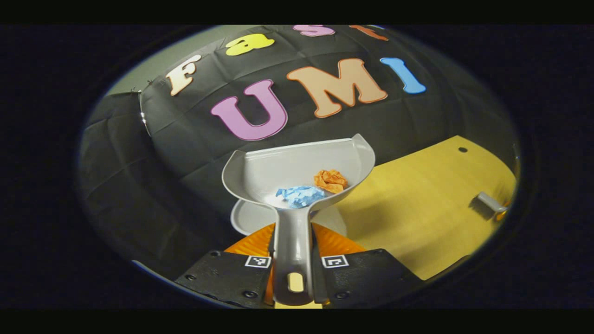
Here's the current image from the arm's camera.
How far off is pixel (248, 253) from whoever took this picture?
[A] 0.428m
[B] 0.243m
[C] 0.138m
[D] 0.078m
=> [D]
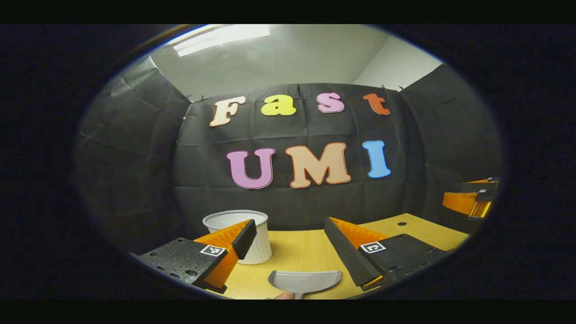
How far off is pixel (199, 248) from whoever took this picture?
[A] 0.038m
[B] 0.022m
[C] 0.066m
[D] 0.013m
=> [C]
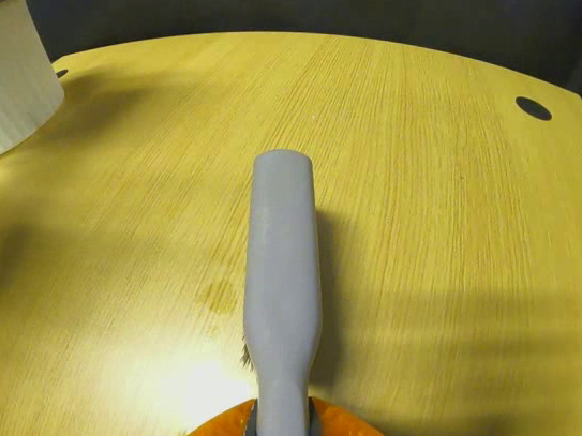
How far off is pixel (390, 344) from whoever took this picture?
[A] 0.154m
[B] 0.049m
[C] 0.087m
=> [A]
